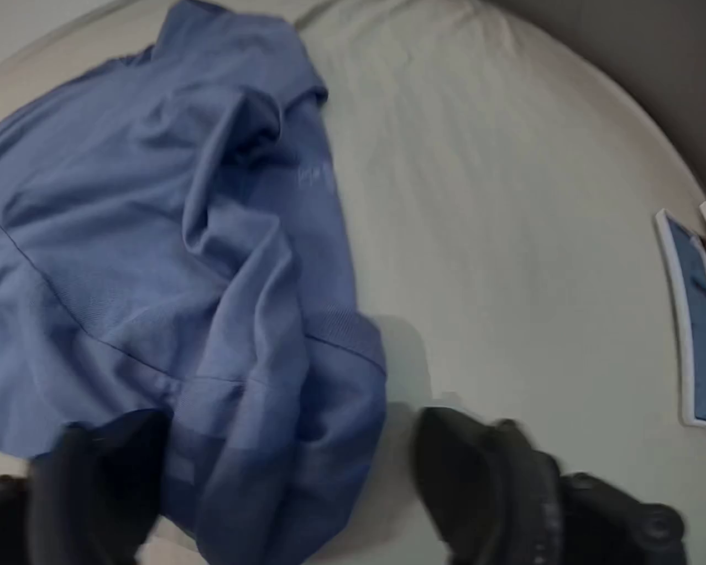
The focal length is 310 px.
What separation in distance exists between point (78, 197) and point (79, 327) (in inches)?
3.50

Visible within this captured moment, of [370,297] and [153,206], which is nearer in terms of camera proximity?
[370,297]

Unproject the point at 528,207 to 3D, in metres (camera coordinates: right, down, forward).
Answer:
(0.105, -0.042, 0.166)

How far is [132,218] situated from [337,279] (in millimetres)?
163

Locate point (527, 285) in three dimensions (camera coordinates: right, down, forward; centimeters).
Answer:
(8.6, 0.2, 14.1)

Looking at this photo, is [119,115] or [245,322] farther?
[119,115]

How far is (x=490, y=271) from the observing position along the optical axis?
14.2 cm

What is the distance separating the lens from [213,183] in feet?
0.610

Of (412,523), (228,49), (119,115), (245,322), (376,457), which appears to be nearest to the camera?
(412,523)

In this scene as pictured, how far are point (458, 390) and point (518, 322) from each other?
0.144 ft

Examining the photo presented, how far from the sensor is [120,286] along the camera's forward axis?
15.9 cm

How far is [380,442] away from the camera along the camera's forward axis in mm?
116

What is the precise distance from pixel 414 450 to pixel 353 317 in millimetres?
69

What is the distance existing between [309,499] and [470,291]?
11.6 cm

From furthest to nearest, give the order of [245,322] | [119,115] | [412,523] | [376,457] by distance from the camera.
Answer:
[119,115]
[245,322]
[376,457]
[412,523]

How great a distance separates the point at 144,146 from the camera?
7.81 inches

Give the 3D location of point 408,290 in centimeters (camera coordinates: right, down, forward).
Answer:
(2.4, 0.4, 13.3)

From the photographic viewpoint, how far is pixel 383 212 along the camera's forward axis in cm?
15.3

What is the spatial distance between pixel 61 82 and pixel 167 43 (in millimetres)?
194

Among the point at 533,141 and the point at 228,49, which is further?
the point at 228,49

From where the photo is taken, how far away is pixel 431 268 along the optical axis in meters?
0.140

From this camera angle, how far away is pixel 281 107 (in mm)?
175

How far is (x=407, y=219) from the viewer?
0.152 meters
